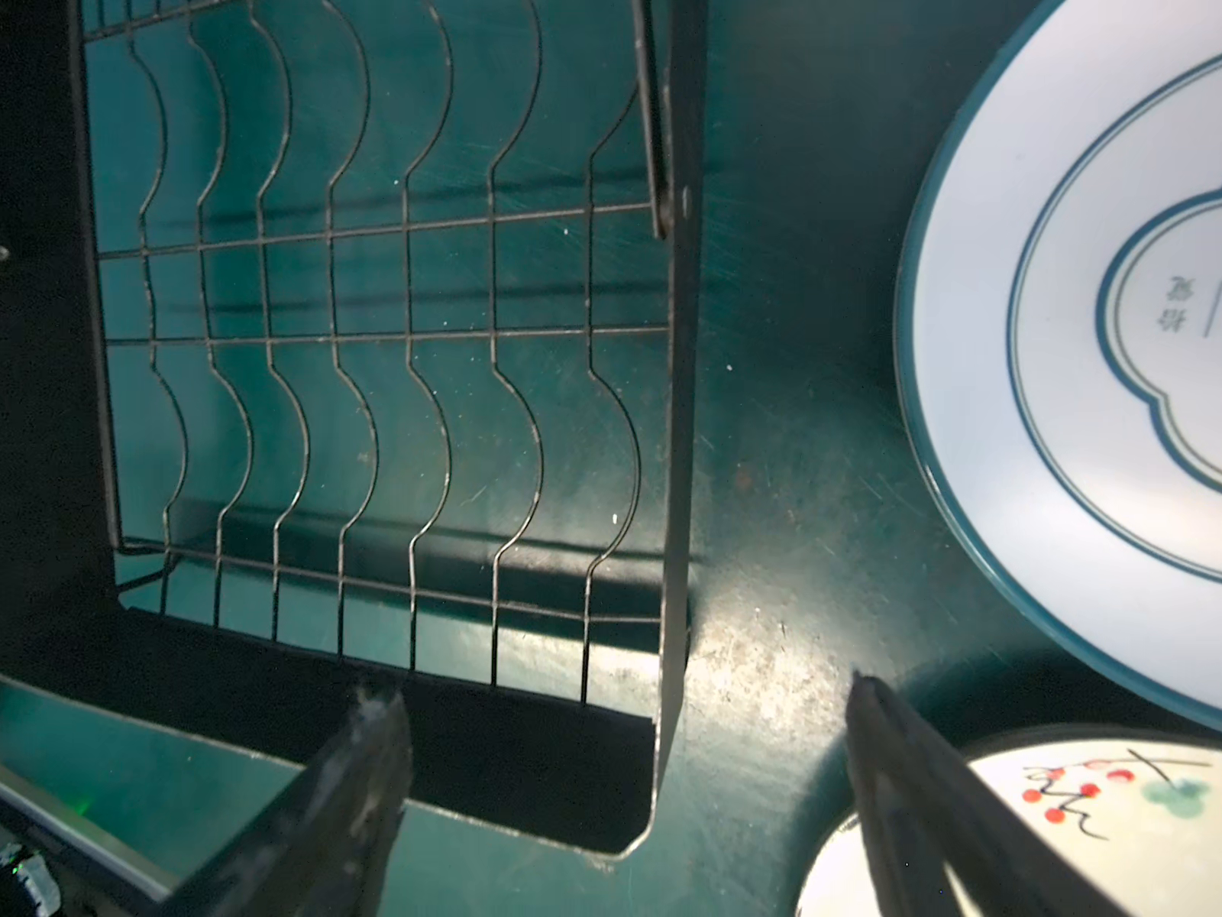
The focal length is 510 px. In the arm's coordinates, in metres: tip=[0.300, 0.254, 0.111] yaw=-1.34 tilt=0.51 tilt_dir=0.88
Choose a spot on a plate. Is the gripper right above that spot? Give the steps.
Plate: pixel (1121, 322)
Where the gripper would land: (693, 551)
Offset right in the image ≈ 0.120 m
Offset up in the image ≈ 0.073 m
Image right, in the arm's axes = (cos(yaw), sin(yaw)) = (cos(-1.34), sin(-1.34)) = (0.229, -0.973)
Image up, in the arm's axes = (-sin(yaw), cos(yaw)) = (0.973, 0.229)
Move = offset right * image right + offset up * image up = 0.120 * (0.229, -0.973) + 0.073 * (0.973, 0.229) = (0.099, -0.100) m
New position = tip + move = (0.300, 0.254) + (0.099, -0.100) = (0.399, 0.154) m
Length of the move = sqrt(0.099^2 + (-0.100)^2) = 0.141 m
Lined up (within 0.02 m)? 0.141 >= 0.02, so no
